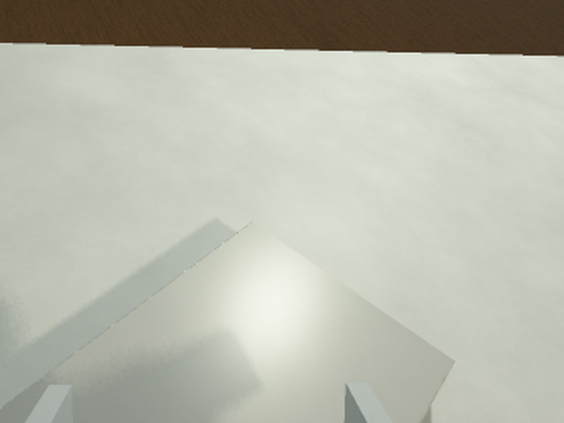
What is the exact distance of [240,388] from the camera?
184 mm

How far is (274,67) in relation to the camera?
41.4cm

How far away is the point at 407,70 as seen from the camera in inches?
18.59

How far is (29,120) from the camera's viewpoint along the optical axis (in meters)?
0.292

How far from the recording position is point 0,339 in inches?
7.70

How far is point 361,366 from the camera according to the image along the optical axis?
205mm

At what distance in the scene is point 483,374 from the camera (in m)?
0.249

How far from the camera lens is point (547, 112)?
482 millimetres

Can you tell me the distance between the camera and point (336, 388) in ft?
0.638

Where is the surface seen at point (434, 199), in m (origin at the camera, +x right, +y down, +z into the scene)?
(0.086, -0.007, 0.340)

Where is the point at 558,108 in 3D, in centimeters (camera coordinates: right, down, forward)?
(22.4, -8.4, 49.3)
